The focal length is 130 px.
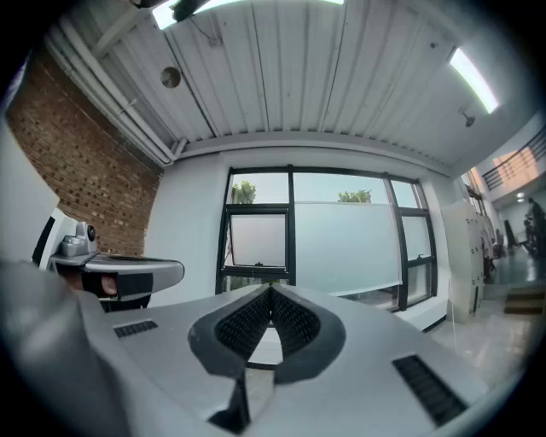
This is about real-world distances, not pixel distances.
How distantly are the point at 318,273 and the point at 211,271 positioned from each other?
4.204 ft

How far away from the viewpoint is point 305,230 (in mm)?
1619

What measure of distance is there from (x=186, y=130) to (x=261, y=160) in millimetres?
1203

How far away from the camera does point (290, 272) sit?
1.416 metres

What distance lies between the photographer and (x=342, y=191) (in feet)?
5.825

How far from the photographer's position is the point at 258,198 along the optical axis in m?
1.835

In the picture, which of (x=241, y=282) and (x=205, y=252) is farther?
(x=241, y=282)

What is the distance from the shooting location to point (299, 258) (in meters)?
1.525

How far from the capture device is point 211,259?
1.386m

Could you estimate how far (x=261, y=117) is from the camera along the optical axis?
4.508ft

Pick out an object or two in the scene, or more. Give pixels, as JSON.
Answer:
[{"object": "window screen", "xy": [345, 248]}, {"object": "black-framed window", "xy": [289, 230]}]

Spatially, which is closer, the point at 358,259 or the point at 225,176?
the point at 358,259

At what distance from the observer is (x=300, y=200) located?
5.759 feet

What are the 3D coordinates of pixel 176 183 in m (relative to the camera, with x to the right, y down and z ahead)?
(-1.424, -0.523, 1.598)

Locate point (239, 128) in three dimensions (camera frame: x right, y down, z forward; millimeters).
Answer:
(-467, -1251, 1527)

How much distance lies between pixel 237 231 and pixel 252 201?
48.7 centimetres

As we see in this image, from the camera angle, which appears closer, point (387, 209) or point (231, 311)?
point (231, 311)

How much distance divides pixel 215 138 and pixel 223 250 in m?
1.598
